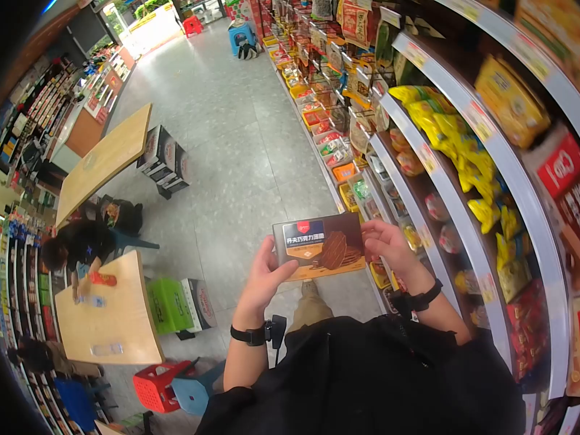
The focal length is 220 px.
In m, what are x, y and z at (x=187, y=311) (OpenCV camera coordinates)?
(-0.731, 0.639, 1.336)

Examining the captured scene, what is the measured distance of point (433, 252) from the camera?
57.0cm

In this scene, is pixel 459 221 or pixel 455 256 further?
pixel 455 256

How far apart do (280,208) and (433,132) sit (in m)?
1.427

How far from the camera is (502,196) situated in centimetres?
32.0

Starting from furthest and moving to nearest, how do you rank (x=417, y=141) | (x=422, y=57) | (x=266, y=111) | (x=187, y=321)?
(x=266, y=111) → (x=187, y=321) → (x=417, y=141) → (x=422, y=57)

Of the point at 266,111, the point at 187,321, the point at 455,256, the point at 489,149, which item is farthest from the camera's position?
the point at 266,111

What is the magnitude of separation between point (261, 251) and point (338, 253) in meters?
0.136

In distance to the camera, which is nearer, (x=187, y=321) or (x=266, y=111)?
(x=187, y=321)

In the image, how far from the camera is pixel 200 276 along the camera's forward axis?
1665 millimetres

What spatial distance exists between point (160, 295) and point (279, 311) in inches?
33.64

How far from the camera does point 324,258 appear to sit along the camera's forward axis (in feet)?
1.205

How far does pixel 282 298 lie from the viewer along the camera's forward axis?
1.548 meters

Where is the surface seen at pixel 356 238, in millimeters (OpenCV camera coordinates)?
(113, 36, 369)

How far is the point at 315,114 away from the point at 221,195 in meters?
1.068

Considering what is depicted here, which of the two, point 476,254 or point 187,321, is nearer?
point 476,254

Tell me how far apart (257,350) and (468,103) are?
0.606m

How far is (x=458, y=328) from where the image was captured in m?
0.296

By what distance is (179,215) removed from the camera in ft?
6.262

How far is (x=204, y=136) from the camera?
217.5 cm

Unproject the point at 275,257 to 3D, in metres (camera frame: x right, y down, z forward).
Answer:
(-0.028, 0.072, 0.399)

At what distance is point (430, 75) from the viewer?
0.309m

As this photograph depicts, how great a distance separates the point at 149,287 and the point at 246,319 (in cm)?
126.5
